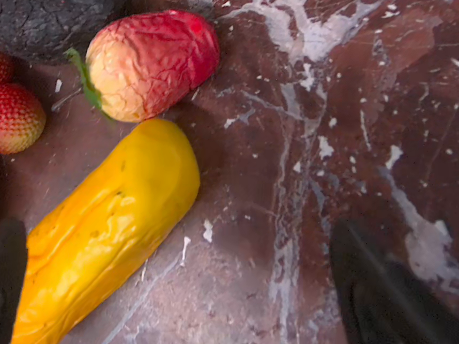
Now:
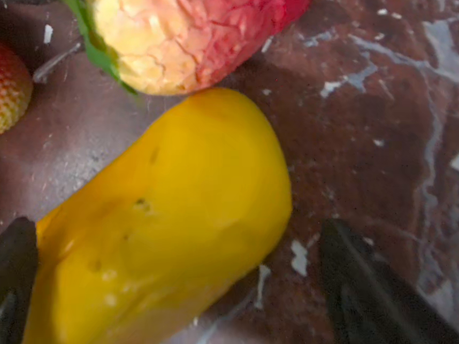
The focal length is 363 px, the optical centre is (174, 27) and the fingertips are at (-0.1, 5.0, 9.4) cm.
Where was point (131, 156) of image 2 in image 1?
[108, 166]
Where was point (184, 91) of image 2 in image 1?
[138, 118]
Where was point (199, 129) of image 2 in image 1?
[148, 146]
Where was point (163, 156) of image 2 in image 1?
[128, 165]
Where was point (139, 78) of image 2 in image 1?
[112, 108]
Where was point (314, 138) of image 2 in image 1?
[220, 153]
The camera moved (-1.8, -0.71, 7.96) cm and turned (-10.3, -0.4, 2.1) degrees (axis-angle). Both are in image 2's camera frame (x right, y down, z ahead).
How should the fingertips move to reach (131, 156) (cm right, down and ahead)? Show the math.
Match in image 1: (108, 166)
Lens distortion: small, but non-square pixels can throw off triangulation
Estimated depth ≈ 10.1 cm
Right of the camera ≈ -1.2 cm
Down from the camera ≈ 3.4 cm
From the fingertips = (right, down, depth) - fingertips = (-1.2, 3.4, 10.1) - (-0.1, 5.0, 9.4) = (-1.1, -1.6, 0.7) cm
Between the fingers? maybe
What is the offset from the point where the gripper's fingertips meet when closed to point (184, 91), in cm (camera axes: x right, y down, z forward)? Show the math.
Match in image 1: (138, 118)
Lens distortion: small
Corrected for the turn = (138, 118) rotated by (10.3, 0.4, -2.1) degrees = (144, 52)
Shift in x = 144 - 184 = -40 px
Pixels from centre = 144 - 174 = -30 px
Depth = (focal length × move right - pixels from centre × move ahead) / shift = (363 × (-1.8) - (-30) × 7.96) / (-40) = (-653.4 - (-238.8)) / (-40) = -414.6 / (-40) = 10.4 cm
Right of the camera = (x - centre x) × depth / focal length = (184 - 174) × 10.4 / 363 = 0.3 cm
Down from the camera = (y - centre y) × depth / focal length = (91 - 27) × 10.4 / 363 = 1.8 cm
From the fingertips = (right, down, depth) - fingertips = (0.3, 1.8, 10.4) - (-0.1, 5.0, 9.4) = (0.4, -3.2, 1.0) cm
Between the fingers? no
